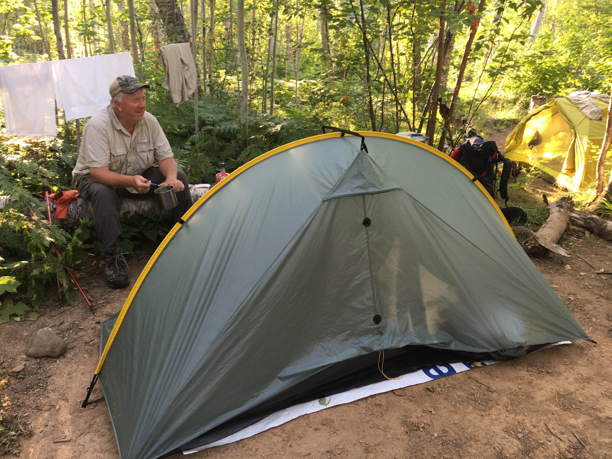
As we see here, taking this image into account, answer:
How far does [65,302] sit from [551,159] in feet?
24.5

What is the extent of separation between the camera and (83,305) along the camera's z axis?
3.43 meters

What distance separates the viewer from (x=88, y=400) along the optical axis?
2.50m

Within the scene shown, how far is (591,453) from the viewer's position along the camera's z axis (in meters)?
2.19

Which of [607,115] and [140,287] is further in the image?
[607,115]

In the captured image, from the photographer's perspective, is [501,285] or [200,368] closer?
[200,368]

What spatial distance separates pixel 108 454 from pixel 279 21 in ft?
50.4

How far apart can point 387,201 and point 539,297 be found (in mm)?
1340

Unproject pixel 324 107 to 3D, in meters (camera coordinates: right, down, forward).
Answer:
(0.32, -2.05, 6.64)

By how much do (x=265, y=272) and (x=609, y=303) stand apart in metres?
3.31

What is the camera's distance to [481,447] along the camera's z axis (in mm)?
2229

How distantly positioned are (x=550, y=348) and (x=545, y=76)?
900 cm

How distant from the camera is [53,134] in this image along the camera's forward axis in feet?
15.1

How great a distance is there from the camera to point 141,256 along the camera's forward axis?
416cm

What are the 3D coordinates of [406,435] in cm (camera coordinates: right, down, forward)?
(59, 120, 231)

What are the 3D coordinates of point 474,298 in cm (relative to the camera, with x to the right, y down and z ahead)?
(115, 47, 271)

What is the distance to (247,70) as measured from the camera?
589cm

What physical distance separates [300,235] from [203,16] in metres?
7.20

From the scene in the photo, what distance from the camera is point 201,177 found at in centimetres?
508

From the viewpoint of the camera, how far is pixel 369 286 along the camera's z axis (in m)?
2.57

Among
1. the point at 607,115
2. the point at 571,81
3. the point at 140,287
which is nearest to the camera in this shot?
the point at 140,287

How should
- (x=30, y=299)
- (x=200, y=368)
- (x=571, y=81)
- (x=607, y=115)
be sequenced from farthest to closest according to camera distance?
(x=571, y=81)
(x=607, y=115)
(x=30, y=299)
(x=200, y=368)

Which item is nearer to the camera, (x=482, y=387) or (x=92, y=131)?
(x=482, y=387)
